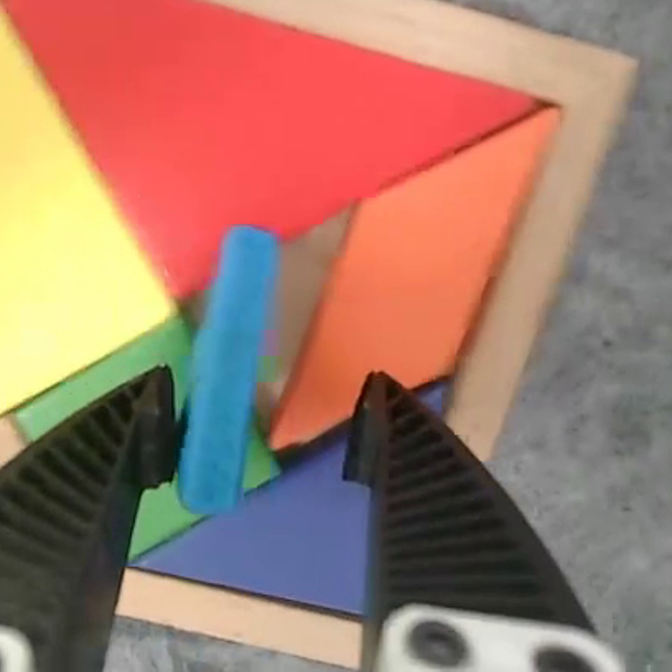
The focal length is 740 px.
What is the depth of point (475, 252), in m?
0.130
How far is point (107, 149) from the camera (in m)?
0.127
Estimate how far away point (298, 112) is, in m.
0.125
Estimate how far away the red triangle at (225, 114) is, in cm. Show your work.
Physical size: about 4.8 cm
Opposite edges: (174, 292), (254, 17)
Apparent size = sqrt((254 - 174)^2 + (292 - 17)^2) = 286 px
Distance = focal length * physical size / apparent size = 740 * 4.8 / 286 = 12.4 cm
